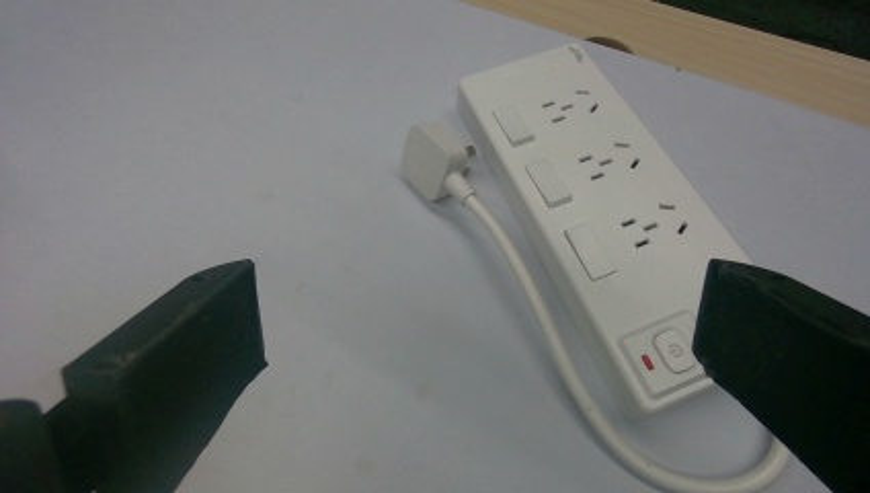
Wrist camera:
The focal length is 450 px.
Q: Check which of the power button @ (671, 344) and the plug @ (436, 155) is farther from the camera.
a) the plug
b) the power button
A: a
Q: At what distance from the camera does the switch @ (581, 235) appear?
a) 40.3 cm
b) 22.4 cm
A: b
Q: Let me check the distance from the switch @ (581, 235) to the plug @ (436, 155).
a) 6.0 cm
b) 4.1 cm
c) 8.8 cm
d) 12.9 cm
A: c
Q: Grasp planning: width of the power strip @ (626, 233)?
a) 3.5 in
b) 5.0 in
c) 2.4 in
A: a
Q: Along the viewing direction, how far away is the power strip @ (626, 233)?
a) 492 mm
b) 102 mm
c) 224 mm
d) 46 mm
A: c
